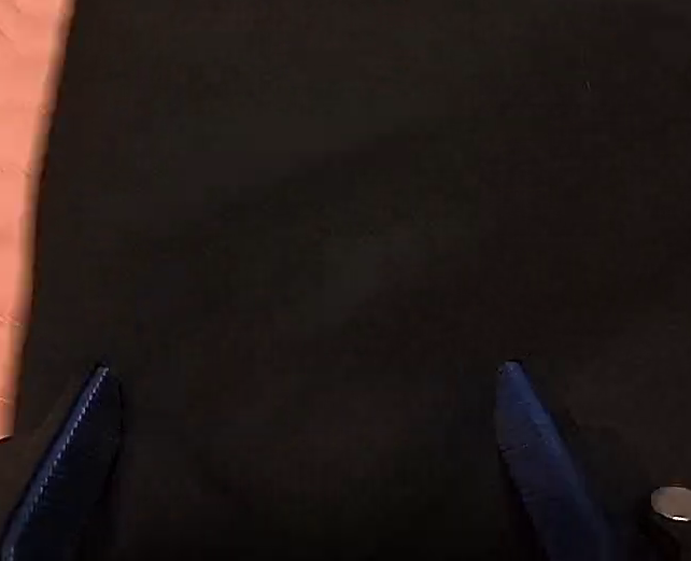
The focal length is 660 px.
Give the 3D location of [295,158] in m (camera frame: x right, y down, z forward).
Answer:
(-0.011, -0.027, 0.147)

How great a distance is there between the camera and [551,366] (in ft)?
0.448

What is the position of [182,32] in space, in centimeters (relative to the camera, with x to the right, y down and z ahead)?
(-4.2, -6.3, 16.0)

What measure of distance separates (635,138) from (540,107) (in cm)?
2.7

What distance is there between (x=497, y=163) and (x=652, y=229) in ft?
0.136

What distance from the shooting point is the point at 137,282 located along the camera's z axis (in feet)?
0.444

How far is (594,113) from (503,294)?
2.31 inches

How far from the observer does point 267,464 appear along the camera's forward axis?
0.123m

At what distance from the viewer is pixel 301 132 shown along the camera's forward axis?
0.150m

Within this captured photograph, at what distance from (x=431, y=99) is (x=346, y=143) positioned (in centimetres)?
2.6

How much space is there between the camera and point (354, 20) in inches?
6.46

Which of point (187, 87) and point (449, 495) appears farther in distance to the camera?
point (187, 87)

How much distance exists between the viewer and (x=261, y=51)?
0.158m

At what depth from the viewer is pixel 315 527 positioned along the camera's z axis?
12.0 centimetres

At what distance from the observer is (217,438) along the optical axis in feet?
0.408

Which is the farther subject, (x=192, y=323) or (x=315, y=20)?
(x=315, y=20)

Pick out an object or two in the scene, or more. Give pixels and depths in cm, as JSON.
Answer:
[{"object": "black pants", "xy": [469, 180], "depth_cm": 15.0}]
